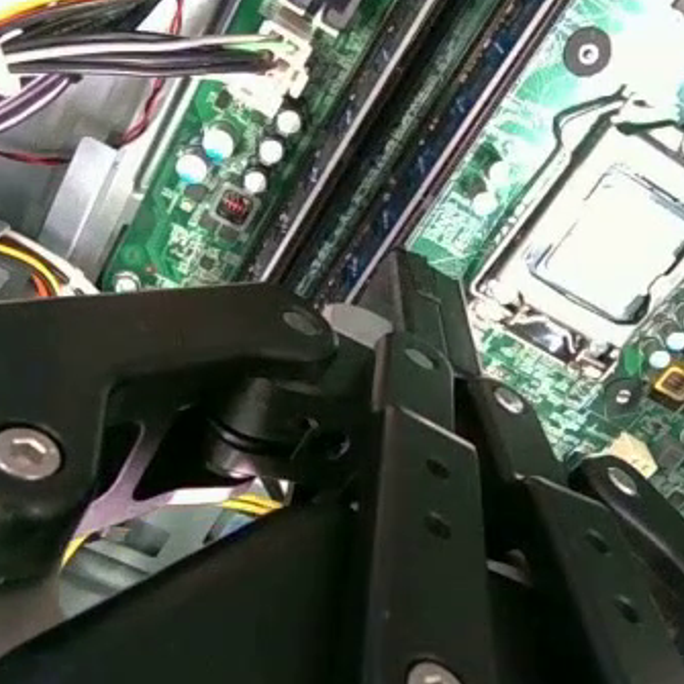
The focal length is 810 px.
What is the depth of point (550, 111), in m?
0.210
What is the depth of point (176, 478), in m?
0.109
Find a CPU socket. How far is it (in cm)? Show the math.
Pixel: (627, 219)
Opposite edges: (522, 336), (680, 157)
Size in the image = sqrt((680 - 522)^2 + (336 - 157)^2) = 239 px
Real size: about 6.5 cm
Distance from the camera = focal length * real size / size in the image = 810 * 6.5 / 239 = 22.0 cm
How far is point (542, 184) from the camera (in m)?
0.219
